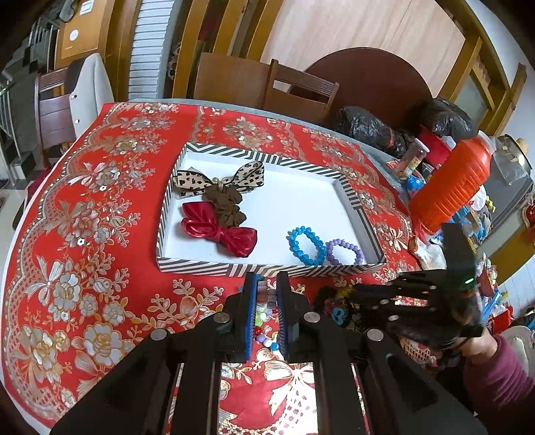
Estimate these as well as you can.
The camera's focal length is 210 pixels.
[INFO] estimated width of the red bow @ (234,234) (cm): 5
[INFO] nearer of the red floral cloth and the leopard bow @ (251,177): red floral cloth
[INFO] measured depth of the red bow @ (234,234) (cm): 26
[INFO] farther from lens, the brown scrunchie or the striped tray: brown scrunchie
